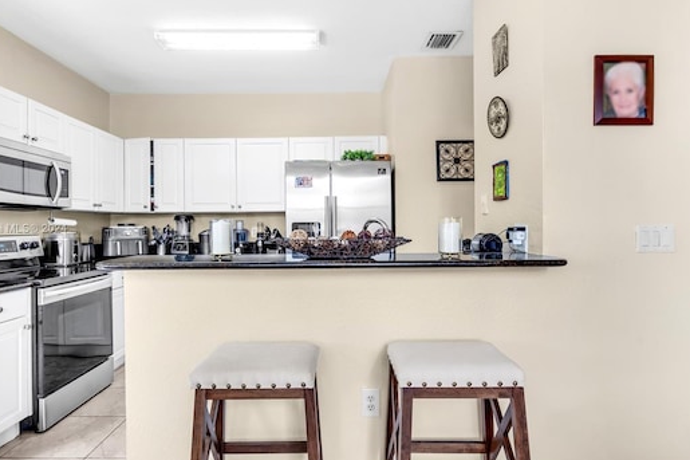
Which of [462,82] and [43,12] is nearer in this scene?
[43,12]

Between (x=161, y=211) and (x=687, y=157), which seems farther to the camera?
(x=161, y=211)

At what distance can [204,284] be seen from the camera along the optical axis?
1899 millimetres

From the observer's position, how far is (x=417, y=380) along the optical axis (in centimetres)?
148

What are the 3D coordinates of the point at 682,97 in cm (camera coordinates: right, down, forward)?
(146, -58, 200)

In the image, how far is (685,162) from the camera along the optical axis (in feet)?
6.58

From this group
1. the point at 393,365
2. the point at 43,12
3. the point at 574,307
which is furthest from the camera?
the point at 43,12

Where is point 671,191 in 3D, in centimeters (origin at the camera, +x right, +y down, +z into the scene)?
(142, -17, 200)

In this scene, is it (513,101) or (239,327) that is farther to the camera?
(513,101)

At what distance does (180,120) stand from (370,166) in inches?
89.9

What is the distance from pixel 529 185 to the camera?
213cm

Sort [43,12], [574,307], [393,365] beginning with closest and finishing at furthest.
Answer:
[393,365], [574,307], [43,12]

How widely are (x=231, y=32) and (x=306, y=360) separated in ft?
8.79

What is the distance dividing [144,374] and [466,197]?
3011mm

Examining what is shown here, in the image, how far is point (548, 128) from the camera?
2.00m

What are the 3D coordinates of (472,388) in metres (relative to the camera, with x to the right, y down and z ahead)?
(0.42, 0.52, 1.49)

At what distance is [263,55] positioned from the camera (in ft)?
12.4

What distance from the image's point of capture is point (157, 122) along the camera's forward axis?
15.8ft

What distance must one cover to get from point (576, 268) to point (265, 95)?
3.79m

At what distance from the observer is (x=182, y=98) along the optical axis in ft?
15.9

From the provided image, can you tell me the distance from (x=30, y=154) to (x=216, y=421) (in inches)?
94.3

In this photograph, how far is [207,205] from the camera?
4.50 meters

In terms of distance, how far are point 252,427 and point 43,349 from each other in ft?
4.95
